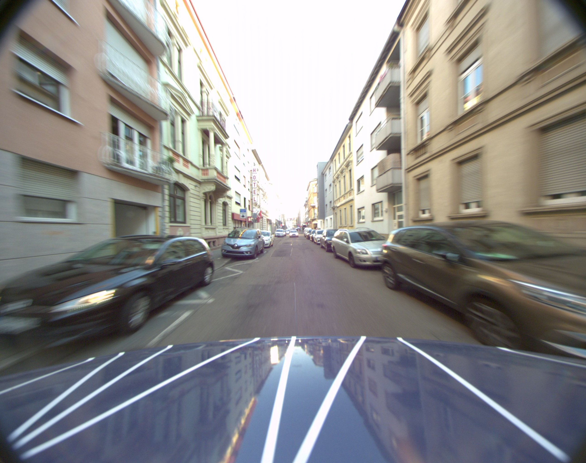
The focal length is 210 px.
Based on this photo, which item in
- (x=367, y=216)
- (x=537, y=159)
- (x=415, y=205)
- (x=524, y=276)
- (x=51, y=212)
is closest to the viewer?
(x=524, y=276)

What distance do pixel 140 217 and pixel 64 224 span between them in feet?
10.1

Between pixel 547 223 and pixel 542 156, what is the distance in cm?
167

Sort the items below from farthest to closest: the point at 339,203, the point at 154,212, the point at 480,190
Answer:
1. the point at 339,203
2. the point at 154,212
3. the point at 480,190

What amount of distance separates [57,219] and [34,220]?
504 mm

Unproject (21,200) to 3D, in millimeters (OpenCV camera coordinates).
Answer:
(-6027, -725, 4549)

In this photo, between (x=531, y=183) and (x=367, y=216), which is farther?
(x=367, y=216)

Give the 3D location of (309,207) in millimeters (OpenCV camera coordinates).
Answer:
(5810, -9824, 75830)

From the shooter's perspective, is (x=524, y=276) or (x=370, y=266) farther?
(x=370, y=266)

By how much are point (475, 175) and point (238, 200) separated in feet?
64.8

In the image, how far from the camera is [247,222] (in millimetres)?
25037

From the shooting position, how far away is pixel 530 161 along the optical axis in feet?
17.0

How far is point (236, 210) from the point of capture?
21.5 meters

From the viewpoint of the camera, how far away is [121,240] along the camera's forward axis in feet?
28.8

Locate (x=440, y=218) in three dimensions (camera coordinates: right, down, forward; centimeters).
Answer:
(599, -61, 840)

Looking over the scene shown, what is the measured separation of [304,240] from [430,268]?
24.6 metres

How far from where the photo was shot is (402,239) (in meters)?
4.66

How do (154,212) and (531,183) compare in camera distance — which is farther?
(154,212)

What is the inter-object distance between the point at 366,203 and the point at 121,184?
50.9ft

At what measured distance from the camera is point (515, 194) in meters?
5.53

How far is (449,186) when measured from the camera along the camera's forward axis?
25.8 feet

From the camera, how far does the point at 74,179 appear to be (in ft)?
18.2

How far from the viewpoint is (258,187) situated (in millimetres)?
34912
